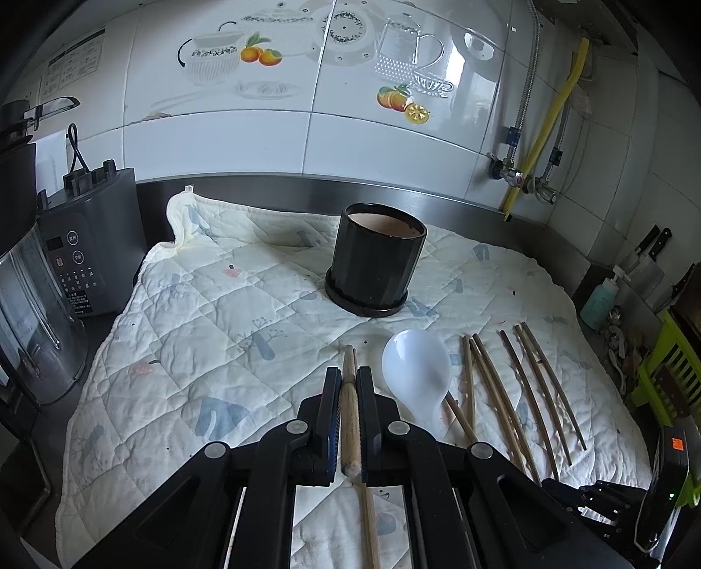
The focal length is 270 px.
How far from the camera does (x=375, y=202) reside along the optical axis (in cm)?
44.3

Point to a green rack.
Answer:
[646,384]

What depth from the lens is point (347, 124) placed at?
14.48 inches

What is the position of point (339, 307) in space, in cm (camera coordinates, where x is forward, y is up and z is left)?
(33.8, -0.4, 1.4)

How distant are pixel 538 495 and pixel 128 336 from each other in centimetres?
35.1

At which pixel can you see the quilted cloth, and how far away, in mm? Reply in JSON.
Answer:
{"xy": [183, 332], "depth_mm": 253}

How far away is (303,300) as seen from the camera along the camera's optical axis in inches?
13.13

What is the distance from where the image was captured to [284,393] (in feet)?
0.754

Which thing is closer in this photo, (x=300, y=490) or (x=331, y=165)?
(x=300, y=490)

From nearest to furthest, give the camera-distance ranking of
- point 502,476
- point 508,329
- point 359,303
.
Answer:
point 502,476, point 359,303, point 508,329

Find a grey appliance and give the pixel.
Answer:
(83, 245)

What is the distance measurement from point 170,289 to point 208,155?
0.743 ft

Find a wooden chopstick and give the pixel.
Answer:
(349, 407)

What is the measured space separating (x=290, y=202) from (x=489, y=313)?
1.206 ft

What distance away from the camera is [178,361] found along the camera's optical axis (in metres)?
0.225

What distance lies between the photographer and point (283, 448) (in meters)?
0.069

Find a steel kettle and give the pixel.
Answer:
(31, 315)

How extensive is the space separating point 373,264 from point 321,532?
0.264m

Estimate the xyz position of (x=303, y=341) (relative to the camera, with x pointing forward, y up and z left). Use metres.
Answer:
(0.283, -0.039, 0.051)

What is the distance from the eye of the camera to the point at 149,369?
20.6 cm

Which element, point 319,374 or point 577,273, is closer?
point 319,374

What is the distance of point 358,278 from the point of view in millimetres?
314

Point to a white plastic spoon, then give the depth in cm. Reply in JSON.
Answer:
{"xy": [416, 372], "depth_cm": 26.9}
